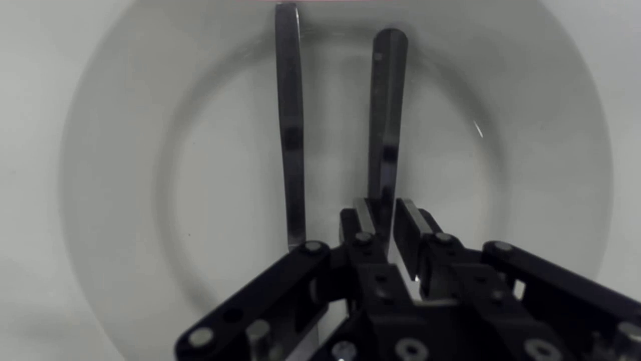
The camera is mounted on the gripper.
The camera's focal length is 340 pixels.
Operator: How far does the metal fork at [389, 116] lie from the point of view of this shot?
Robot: 16.0 cm
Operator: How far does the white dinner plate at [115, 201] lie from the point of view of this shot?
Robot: 17.3 cm
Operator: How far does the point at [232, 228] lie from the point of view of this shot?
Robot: 18.4 cm
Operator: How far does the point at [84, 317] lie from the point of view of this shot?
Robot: 19.9 cm
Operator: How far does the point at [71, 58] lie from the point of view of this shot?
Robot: 18.0 cm
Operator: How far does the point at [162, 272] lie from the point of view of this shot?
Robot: 18.3 cm
